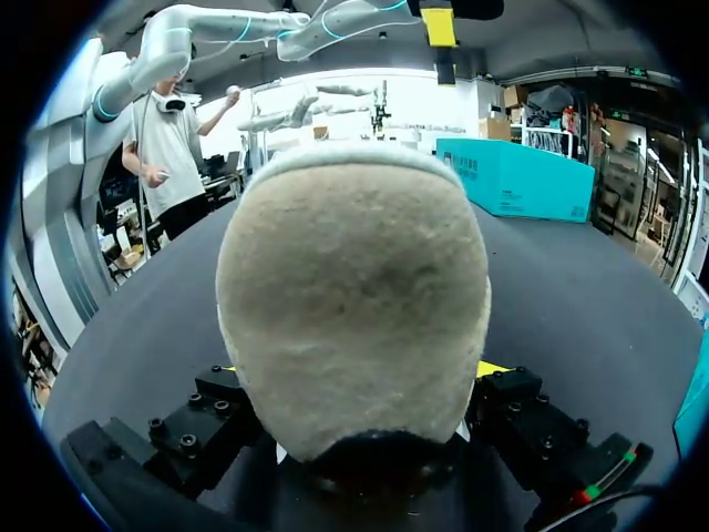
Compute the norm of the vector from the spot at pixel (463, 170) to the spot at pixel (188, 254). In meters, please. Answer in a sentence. The direct distance between the spot at pixel (463, 170) and the spot at pixel (188, 254) works out to 0.6 metres.
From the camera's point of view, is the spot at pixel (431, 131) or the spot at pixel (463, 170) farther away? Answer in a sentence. Ranking the spot at pixel (463, 170) and the spot at pixel (431, 131) by depth, the farther comes out as the spot at pixel (431, 131).
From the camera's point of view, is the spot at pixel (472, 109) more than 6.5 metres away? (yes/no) No.
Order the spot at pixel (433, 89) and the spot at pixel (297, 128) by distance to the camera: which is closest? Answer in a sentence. Comparing how far the spot at pixel (433, 89) and the spot at pixel (297, 128) are from the camera, the nearer is the spot at pixel (297, 128).
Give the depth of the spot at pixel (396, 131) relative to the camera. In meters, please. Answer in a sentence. The photo places the spot at pixel (396, 131) at a depth of 3.4 metres.
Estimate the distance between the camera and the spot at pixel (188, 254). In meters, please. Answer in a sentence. Along the camera's viewing axis, the spot at pixel (188, 254) is 0.3 metres out.
